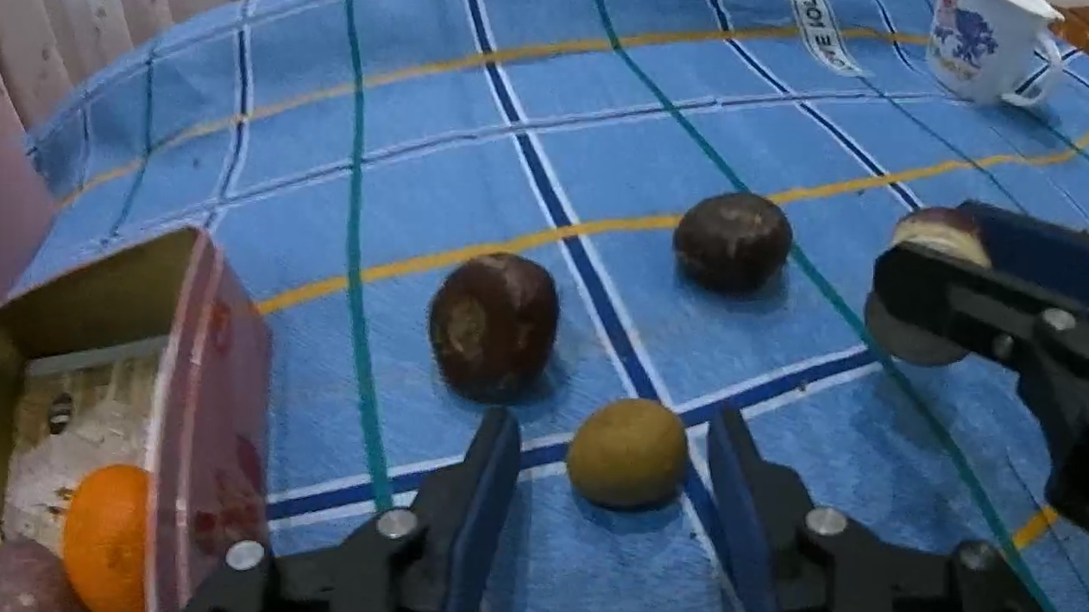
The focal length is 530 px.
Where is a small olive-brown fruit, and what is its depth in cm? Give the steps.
Position in the image: (626, 452)
Edge pixels: (566, 454), (689, 454)
Span in the image = 689 - 566 = 123 px
True span ≈ 2.8 cm
Depth = focal length * true span / span in the image = 530 * 2.8 / 123 = 12.1 cm
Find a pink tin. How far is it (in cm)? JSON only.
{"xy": [215, 389], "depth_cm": 10.7}
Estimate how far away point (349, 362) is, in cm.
14.9
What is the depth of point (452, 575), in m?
0.069
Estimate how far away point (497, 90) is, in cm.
26.3
